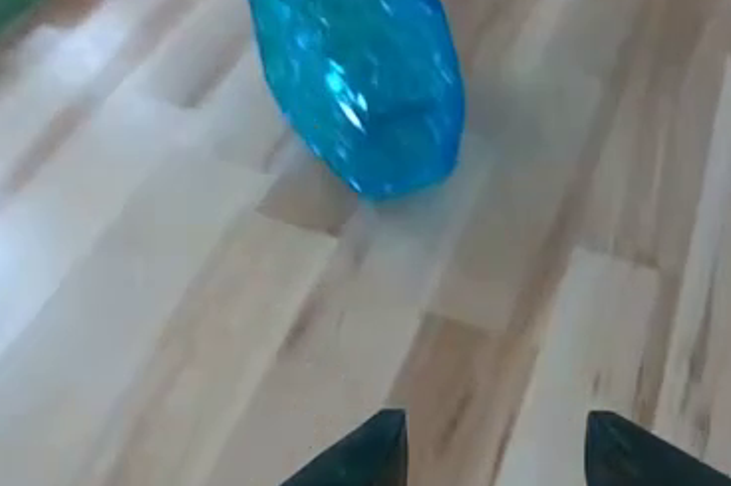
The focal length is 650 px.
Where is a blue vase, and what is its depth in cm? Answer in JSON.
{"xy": [362, 70], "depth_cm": 22.7}
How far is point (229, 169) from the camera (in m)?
0.276
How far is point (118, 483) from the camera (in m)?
0.205
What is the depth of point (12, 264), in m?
0.247
